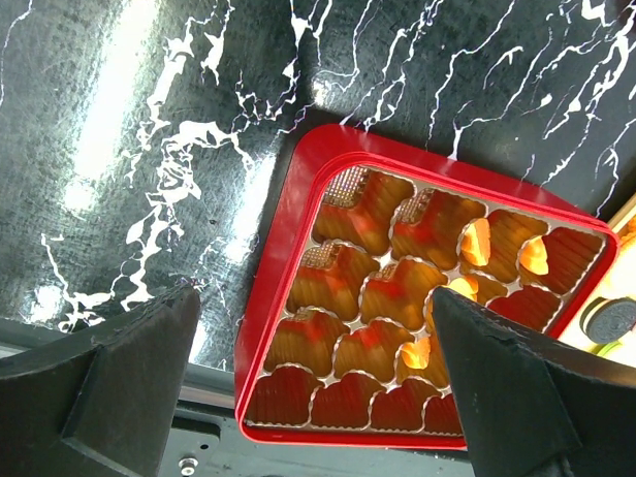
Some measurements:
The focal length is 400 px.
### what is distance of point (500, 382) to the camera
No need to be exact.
4in

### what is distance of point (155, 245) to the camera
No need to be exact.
9in

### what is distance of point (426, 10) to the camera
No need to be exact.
8in

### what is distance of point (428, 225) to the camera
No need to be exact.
10in

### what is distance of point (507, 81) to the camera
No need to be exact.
9in

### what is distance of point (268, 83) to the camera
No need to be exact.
8in

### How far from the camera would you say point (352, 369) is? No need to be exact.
10in

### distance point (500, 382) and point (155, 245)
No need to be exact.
8in

